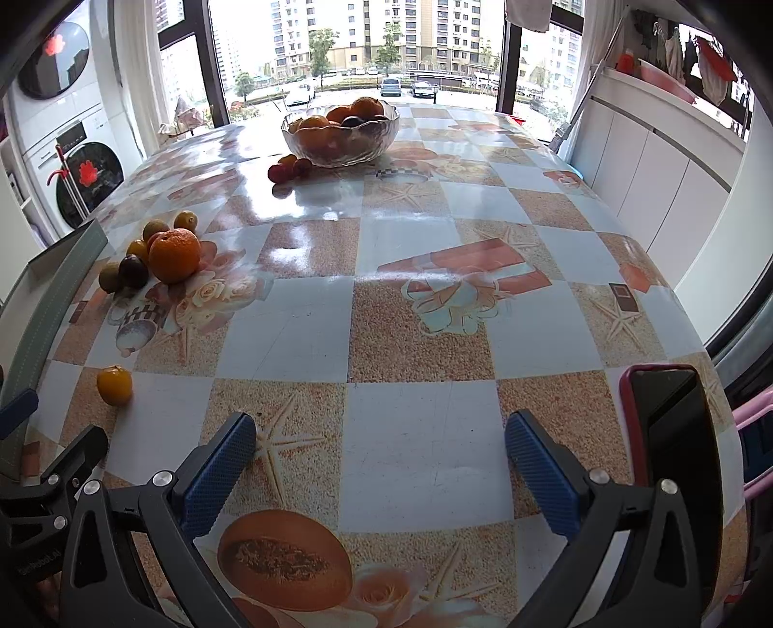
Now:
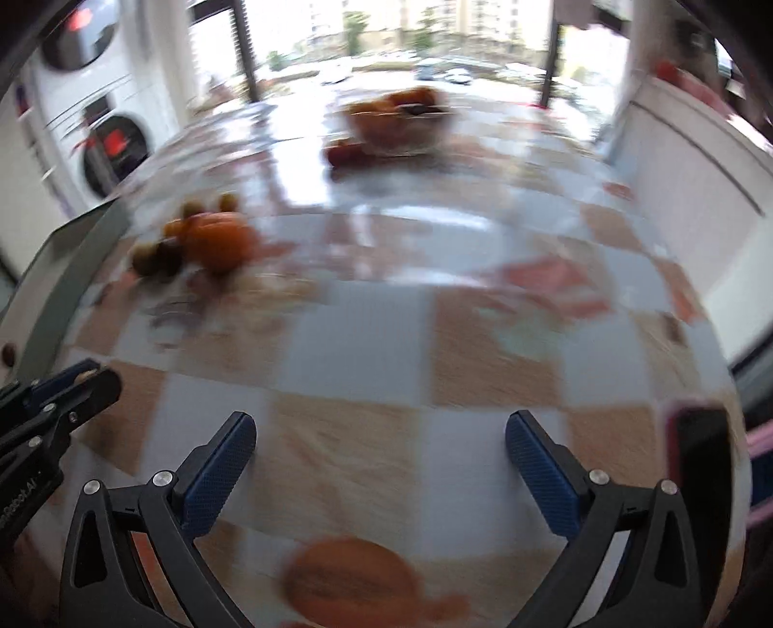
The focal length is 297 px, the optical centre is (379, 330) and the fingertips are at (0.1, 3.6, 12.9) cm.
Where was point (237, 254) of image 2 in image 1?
[191, 265]
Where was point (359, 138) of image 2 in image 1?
[303, 153]
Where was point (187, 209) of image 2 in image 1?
[148, 229]
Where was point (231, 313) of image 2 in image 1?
[185, 316]
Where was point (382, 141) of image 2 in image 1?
[324, 153]
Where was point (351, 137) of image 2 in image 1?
[296, 152]
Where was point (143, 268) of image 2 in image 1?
[108, 285]
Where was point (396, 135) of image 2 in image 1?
[336, 147]
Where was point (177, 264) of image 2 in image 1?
[142, 279]
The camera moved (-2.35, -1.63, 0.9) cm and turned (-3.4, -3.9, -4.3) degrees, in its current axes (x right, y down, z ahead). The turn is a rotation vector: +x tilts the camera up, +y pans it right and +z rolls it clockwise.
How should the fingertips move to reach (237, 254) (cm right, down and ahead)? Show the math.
Same point in image 1: (191, 265)
Lens distortion: too large to triangulate
Estimated depth ≈ 16.0 cm
Right of the camera ≈ -8.5 cm
Down from the camera ≈ -4.6 cm
Offset = (right, down, depth) − fingertips = (-8.5, -4.6, 16.0) − (0.1, 3.6, 12.9) = (-8.6, -8.2, 3.1) cm
Between the fingers? no
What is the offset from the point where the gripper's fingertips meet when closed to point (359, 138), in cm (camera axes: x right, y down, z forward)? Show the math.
Same point in image 1: (303, 153)
Lens distortion: too large to triangulate
Estimated depth ≈ 23.1 cm
Right of the camera ≈ -1.8 cm
Down from the camera ≈ -17.5 cm
Offset = (right, down, depth) − fingertips = (-1.8, -17.5, 23.1) − (0.1, 3.6, 12.9) = (-1.9, -21.1, 10.2) cm
Between the fingers? no
